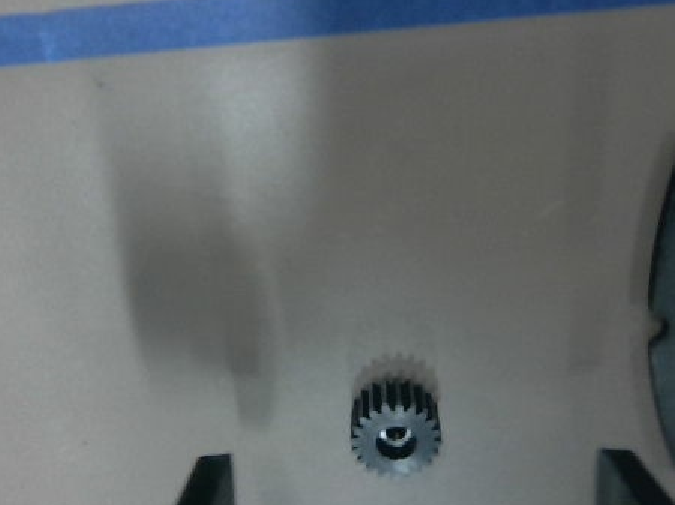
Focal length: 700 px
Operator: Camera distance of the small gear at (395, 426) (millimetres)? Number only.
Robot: 164
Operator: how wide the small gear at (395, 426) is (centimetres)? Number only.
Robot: 2.1
